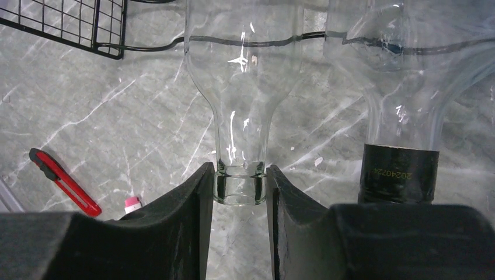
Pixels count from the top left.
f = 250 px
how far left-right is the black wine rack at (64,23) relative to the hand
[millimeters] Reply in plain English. Laterally, the black wine rack at (64,23) lies away from the gripper tips by 185 mm to the left.
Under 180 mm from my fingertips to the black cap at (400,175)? Yes
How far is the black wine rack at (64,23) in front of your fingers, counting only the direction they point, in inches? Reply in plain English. The forward distance from the fingertips along the approach axis to the black wine rack at (64,23) is 6.7 in.
